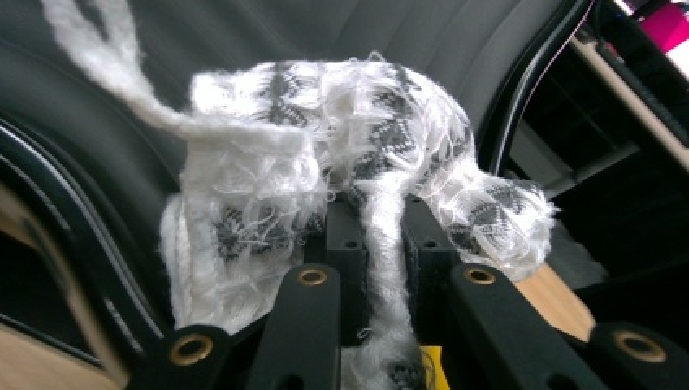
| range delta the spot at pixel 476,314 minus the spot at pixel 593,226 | -72 inches |
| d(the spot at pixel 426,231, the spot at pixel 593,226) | 88 inches |
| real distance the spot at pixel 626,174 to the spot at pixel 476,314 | 82 inches |
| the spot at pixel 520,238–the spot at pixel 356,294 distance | 2 inches |
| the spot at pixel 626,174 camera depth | 65 inches |
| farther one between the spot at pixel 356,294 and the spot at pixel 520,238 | the spot at pixel 520,238 |
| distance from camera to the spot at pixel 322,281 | 3 inches |
